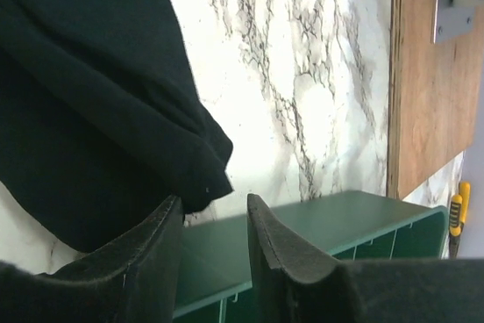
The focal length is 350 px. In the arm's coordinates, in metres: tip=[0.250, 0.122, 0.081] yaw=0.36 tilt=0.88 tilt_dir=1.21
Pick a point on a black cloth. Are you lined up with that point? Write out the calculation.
Black cloth: pixel (72, 96)
Going straight down, the gripper lands at: (143, 166)
Offset right in the picture ≈ -0.043 m
Offset up in the picture ≈ 0.045 m
Picture right, in the arm's axes = (cos(yaw), sin(yaw)) = (cos(0.36), sin(0.36)) = (0.936, 0.352)
Picture up, in the arm's axes = (-sin(yaw), cos(yaw)) = (-0.352, 0.936)
Move = offset right × picture right + offset up × picture up = -0.043 × (0.936, 0.352) + 0.045 × (-0.352, 0.936) = (-0.056, 0.027) m
Target = tip + move = (0.250, 0.122) + (-0.056, 0.027) = (0.194, 0.149) m
Distance to move = √((-0.056)² + 0.027²) = 0.062 m
Lined up (within 0.02 m)? 0.062 ≥ 0.02, so no
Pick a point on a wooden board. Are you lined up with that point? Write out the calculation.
Wooden board: pixel (434, 77)
Going straight down, the gripper lands at: (143, 166)
Offset right in the picture ≈ 0.348 m
Offset up in the picture ≈ 0.043 m
Picture right, in the arm's axes = (cos(yaw), sin(yaw)) = (cos(0.36), sin(0.36)) = (0.936, 0.352)
Picture up, in the arm's axes = (-sin(yaw), cos(yaw)) = (-0.352, 0.936)
Move = offset right × picture right + offset up × picture up = 0.348 × (0.936, 0.352) + 0.043 × (-0.352, 0.936) = (0.311, 0.163) m
Target = tip + move = (0.250, 0.122) + (0.311, 0.163) = (0.561, 0.285) m
Distance to move = √(0.311² + 0.163²) = 0.351 m
Lined up (within 0.02 m)? 0.351 ≥ 0.02, so no
